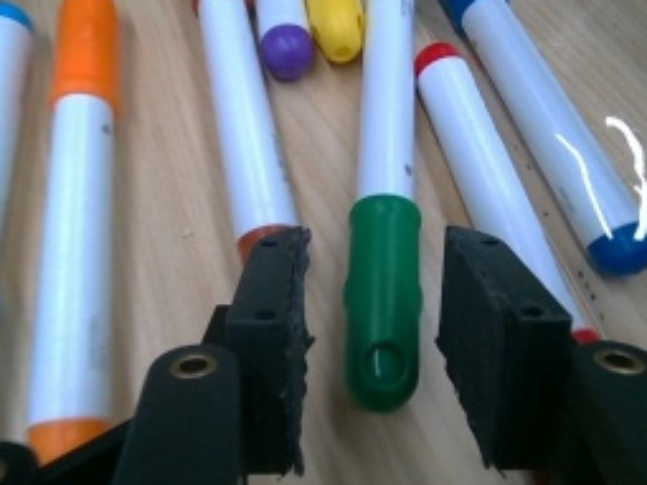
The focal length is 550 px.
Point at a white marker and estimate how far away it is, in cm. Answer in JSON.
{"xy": [470, 138], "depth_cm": 14.3}
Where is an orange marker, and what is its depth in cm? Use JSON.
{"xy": [69, 364], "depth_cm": 11.0}
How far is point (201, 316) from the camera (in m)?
0.128
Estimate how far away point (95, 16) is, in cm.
15.1
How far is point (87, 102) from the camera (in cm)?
13.8
